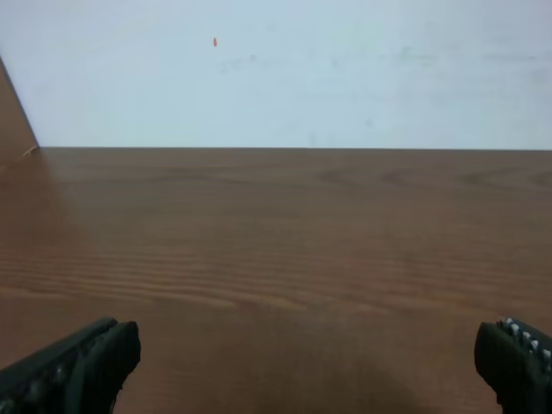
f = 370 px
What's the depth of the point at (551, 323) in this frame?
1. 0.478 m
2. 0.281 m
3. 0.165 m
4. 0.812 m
2
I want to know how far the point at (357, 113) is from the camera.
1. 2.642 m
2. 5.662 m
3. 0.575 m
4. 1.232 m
3
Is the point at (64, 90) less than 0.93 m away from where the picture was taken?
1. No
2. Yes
2
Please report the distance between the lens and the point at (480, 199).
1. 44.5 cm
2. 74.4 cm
1
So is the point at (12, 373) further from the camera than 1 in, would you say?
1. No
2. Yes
2
